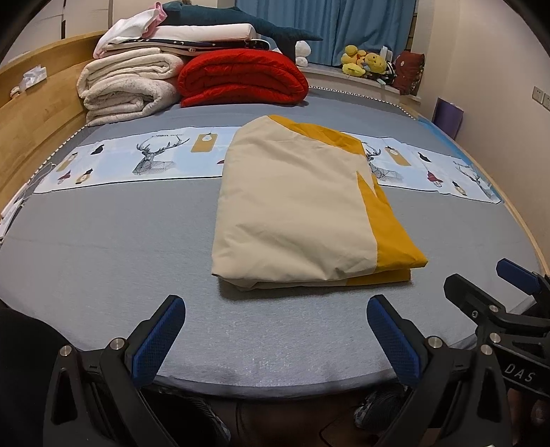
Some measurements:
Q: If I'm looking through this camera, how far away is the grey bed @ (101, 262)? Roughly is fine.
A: 27 cm
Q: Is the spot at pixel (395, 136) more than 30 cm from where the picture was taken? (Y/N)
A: Y
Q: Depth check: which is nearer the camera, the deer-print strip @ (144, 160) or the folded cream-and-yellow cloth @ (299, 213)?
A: The folded cream-and-yellow cloth
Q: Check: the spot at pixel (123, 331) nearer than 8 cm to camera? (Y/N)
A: N
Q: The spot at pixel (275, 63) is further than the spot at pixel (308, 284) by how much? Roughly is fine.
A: 45 cm
